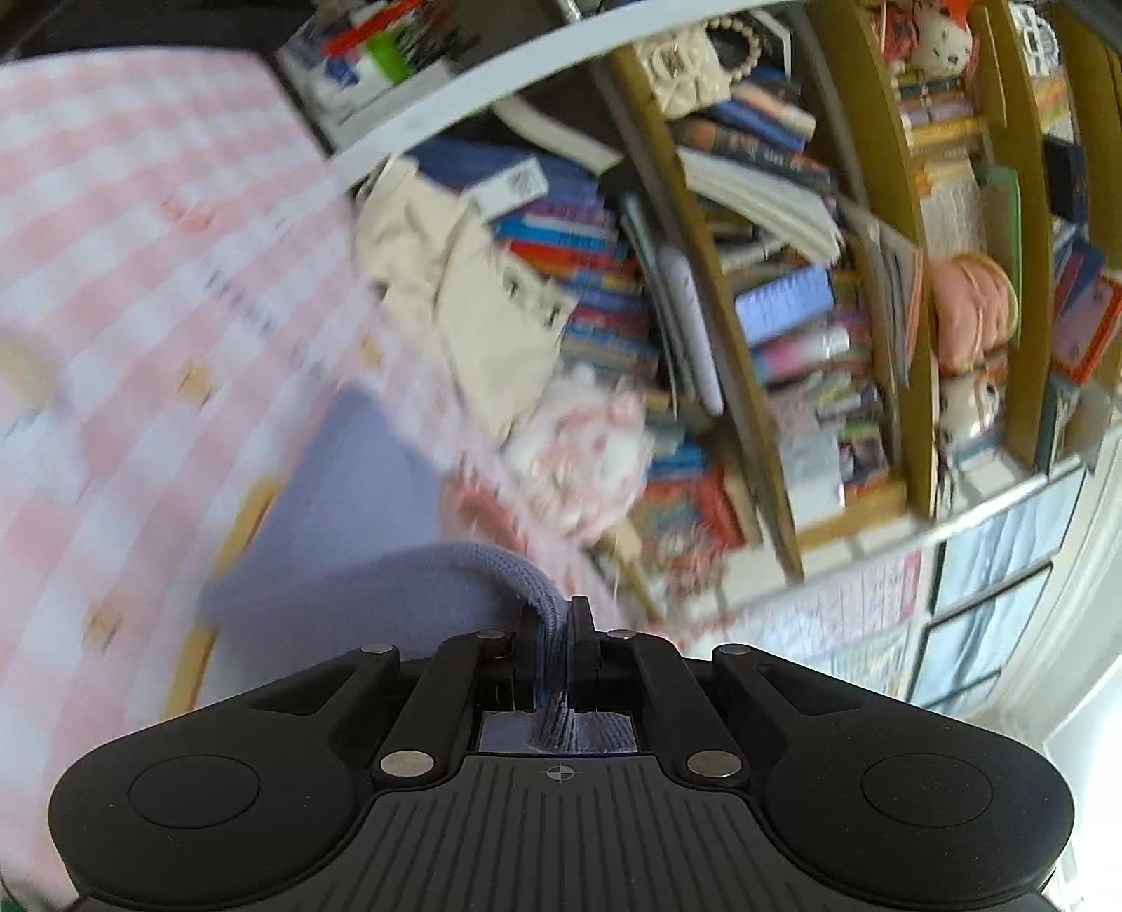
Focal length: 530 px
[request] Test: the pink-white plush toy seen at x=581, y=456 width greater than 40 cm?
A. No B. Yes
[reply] A
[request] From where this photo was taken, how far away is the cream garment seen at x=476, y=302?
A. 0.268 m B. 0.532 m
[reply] B
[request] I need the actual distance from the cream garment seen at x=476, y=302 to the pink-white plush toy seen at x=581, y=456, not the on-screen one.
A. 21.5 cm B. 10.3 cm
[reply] A
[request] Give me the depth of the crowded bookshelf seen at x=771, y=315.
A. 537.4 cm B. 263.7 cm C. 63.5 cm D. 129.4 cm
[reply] C
